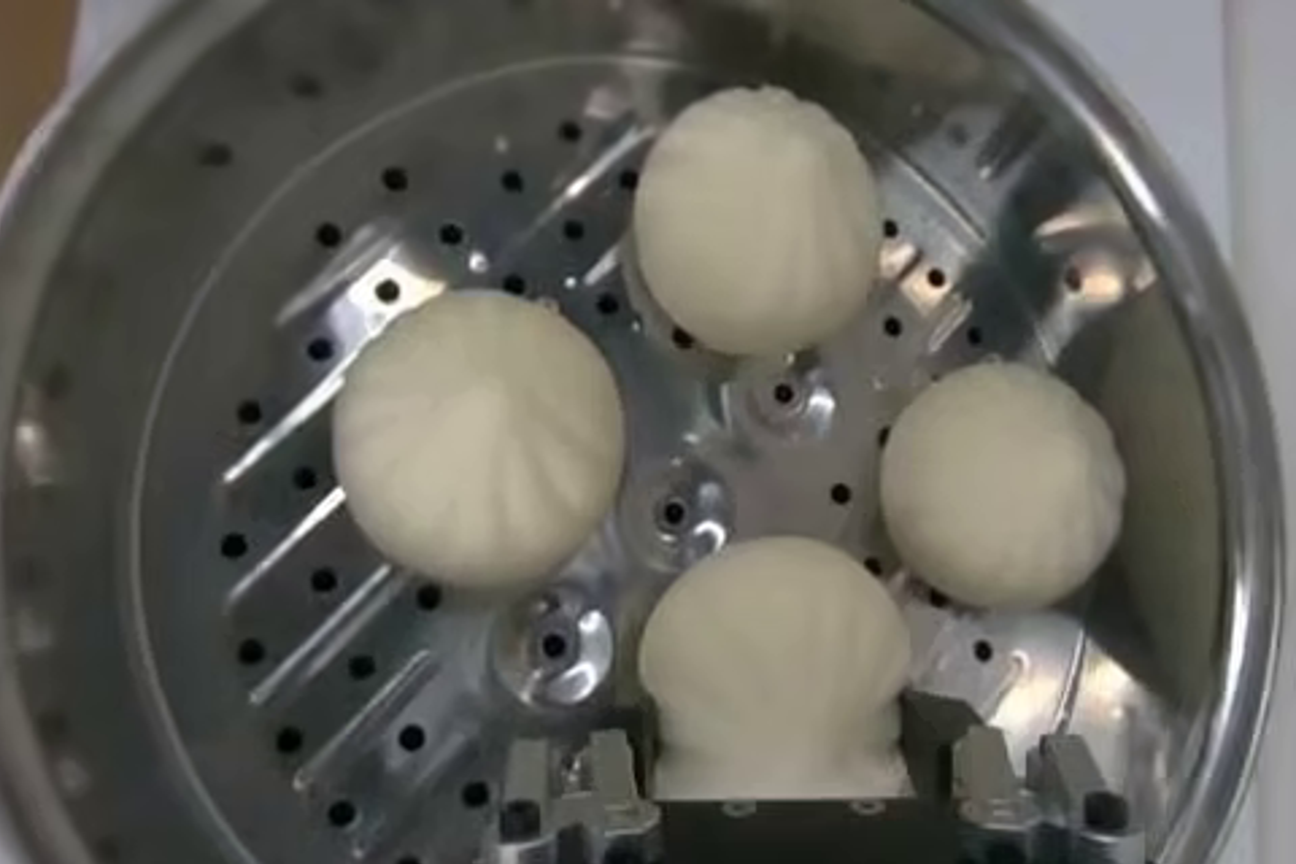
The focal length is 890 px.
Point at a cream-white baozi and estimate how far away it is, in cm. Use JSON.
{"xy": [479, 433], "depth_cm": 20.7}
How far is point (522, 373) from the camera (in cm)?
21.2
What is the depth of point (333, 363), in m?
0.24
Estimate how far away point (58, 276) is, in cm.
17.6
